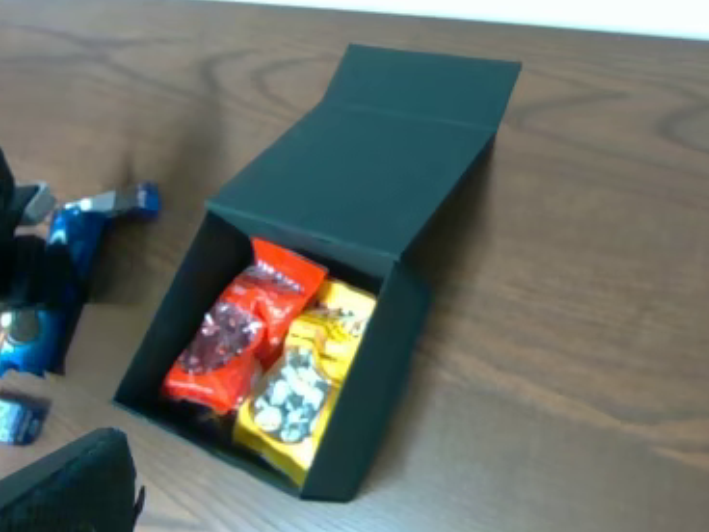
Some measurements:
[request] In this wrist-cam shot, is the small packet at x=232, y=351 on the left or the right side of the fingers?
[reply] left
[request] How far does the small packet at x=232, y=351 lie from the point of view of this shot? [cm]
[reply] roughly 50.2 centimetres
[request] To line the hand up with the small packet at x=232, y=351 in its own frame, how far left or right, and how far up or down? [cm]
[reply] left: 16.1 centimetres / down: 21.5 centimetres
